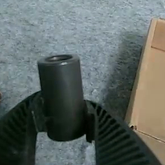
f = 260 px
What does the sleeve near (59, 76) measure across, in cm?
1.7 centimeters
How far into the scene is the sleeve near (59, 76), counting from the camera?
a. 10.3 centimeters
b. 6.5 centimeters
a. 10.3 centimeters
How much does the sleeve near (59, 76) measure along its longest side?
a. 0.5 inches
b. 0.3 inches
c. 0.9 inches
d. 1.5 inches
d. 1.5 inches
